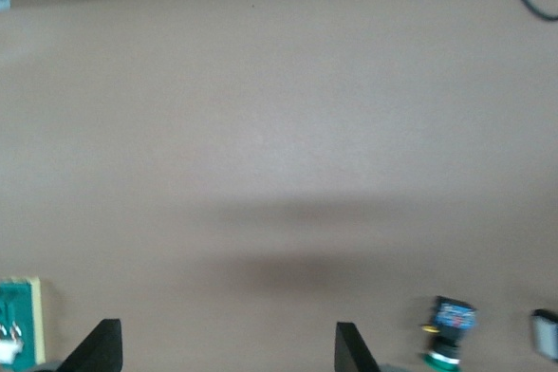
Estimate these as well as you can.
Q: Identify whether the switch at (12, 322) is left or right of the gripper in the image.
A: left
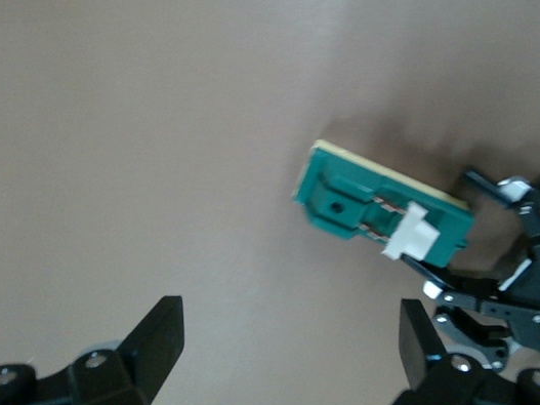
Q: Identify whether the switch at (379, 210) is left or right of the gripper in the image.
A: right
